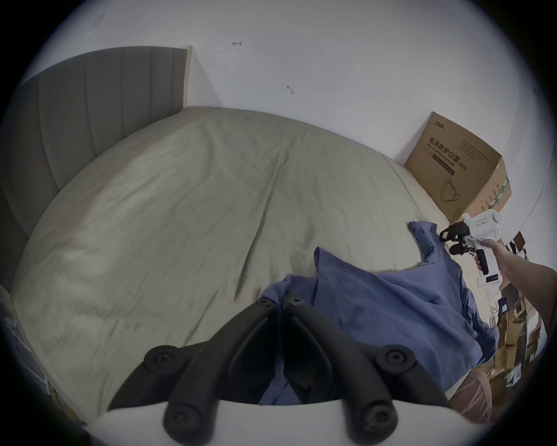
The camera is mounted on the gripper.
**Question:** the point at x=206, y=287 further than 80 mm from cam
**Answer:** Yes.

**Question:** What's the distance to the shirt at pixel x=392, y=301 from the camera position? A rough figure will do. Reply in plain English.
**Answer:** Roughly 195 mm from the viewpoint.

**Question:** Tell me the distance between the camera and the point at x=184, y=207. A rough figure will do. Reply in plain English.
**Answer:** Close to 222 mm.

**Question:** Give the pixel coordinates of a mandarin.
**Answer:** I don't see a mandarin.

